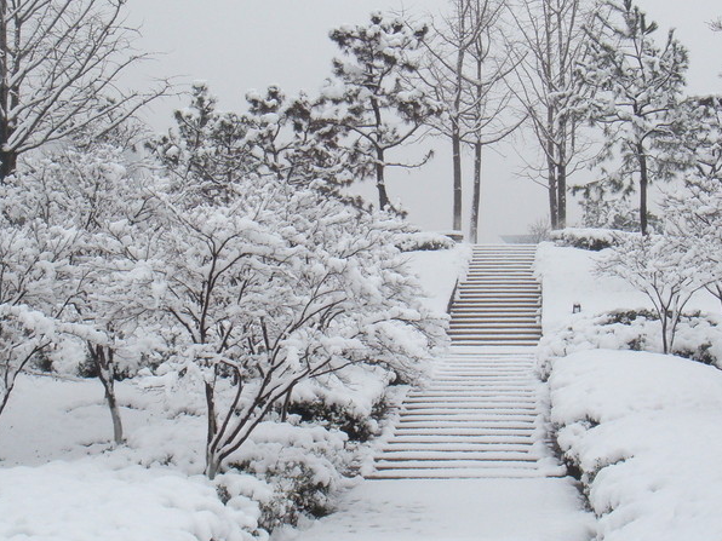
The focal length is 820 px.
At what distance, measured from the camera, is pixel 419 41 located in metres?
30.0

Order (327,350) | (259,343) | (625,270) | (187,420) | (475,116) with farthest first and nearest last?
(475,116), (625,270), (187,420), (259,343), (327,350)

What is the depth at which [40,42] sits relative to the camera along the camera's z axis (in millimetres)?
14591

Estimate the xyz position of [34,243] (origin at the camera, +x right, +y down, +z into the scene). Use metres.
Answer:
(-4.43, -0.37, 11.36)

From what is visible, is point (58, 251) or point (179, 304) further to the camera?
point (58, 251)

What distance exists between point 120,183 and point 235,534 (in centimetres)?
957

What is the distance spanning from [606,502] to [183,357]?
472 centimetres

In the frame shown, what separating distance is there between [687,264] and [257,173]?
17.2 metres

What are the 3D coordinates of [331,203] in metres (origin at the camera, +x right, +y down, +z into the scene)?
(-0.41, -0.93, 11.34)

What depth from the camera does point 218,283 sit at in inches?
383

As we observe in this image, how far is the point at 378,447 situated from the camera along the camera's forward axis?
14483 mm

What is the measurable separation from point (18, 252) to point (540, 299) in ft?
54.3

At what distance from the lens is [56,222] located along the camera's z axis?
15.1 meters

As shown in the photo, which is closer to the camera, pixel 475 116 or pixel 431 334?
pixel 431 334

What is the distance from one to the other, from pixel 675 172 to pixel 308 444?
19.8 metres

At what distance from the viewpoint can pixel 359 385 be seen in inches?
598

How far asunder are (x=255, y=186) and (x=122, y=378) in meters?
9.24

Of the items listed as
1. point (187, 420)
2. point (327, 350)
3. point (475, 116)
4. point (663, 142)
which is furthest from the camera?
point (475, 116)

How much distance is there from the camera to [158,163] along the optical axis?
24.5 metres

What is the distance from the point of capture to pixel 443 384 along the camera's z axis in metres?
17.9

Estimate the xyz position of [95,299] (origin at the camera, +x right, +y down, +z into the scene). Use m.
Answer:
(-3.20, 0.34, 10.09)

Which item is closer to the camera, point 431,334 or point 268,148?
point 431,334

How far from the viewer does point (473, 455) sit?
13843 mm
